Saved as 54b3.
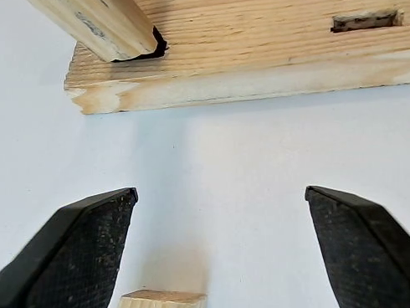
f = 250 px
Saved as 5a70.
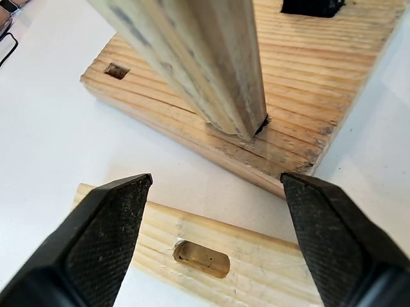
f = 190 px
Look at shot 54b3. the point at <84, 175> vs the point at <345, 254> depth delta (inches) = 4
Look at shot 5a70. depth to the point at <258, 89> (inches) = 3
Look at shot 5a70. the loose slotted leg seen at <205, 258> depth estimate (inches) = 4
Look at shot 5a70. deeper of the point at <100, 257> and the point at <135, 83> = point at <135, 83>
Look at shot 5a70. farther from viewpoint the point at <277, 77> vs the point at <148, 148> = point at <148, 148>
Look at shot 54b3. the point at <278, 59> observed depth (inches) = 6
